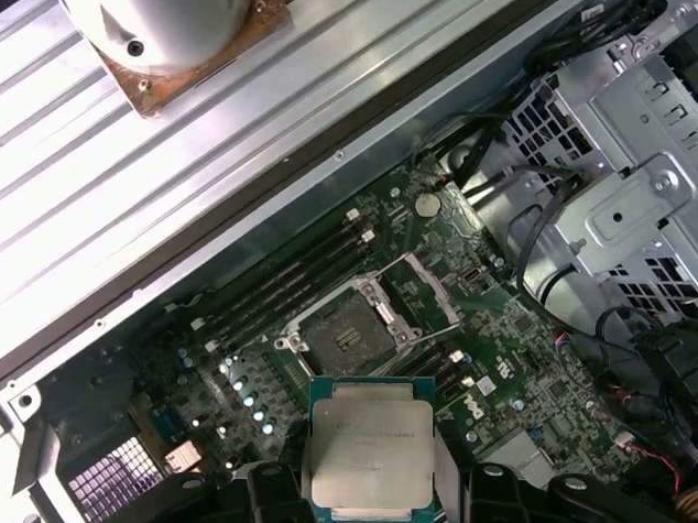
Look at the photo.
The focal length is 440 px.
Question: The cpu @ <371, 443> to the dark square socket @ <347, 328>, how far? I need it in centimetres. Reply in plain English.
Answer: I'd say 19.8 centimetres.

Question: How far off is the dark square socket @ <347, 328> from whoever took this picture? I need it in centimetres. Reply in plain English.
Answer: About 34.8 centimetres.

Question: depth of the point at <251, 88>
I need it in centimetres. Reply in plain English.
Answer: Looks like 38.2 centimetres.

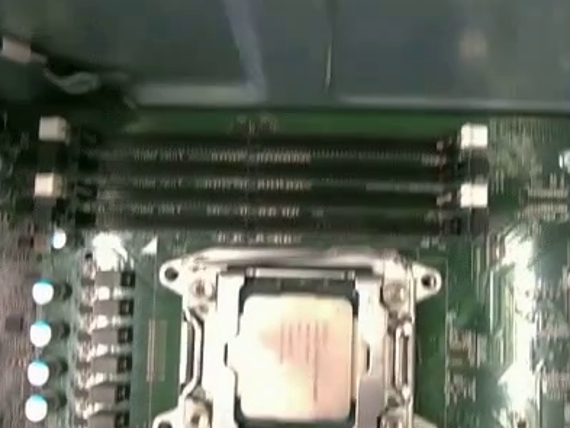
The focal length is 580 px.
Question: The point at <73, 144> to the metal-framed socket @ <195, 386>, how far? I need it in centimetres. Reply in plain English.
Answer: I'd say 9.7 centimetres.

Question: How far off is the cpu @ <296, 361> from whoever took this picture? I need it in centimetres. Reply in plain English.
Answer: About 19.8 centimetres.

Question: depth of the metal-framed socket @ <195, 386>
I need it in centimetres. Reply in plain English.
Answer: Looks like 20.2 centimetres.

